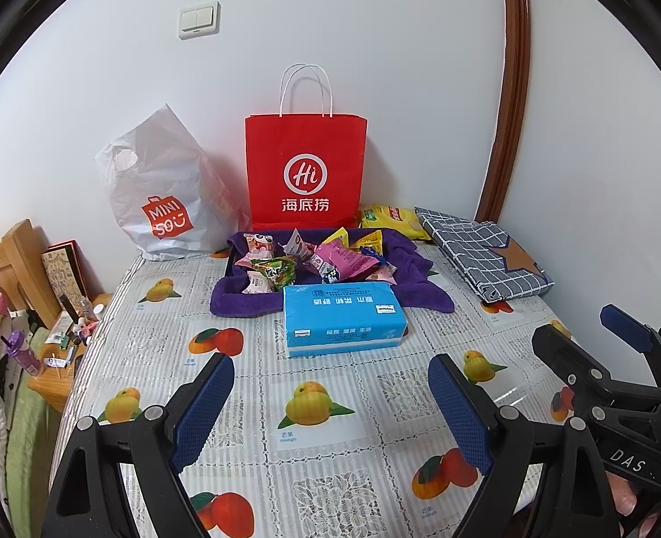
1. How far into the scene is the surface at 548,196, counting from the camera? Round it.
51 cm
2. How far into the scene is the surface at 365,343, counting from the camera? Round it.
35 cm
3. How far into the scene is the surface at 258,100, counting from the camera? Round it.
49 cm
